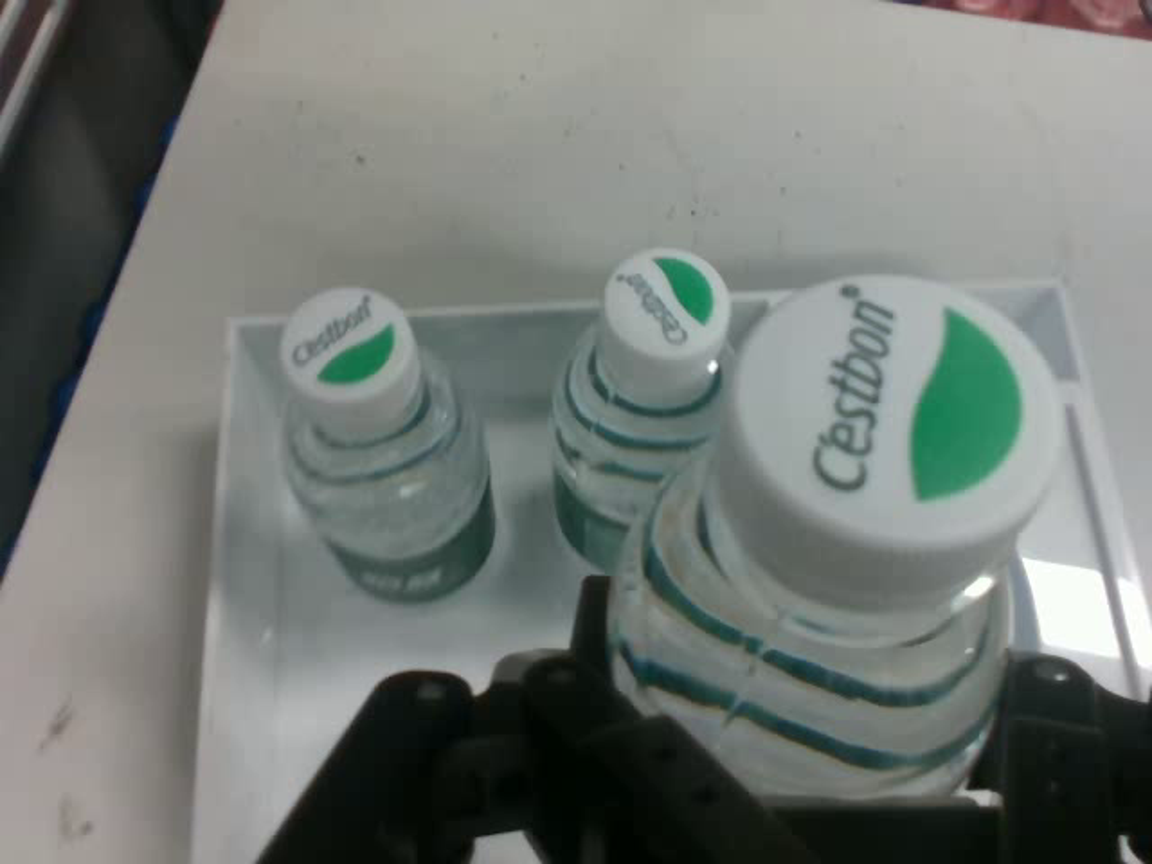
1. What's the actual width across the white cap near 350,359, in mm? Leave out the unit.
31
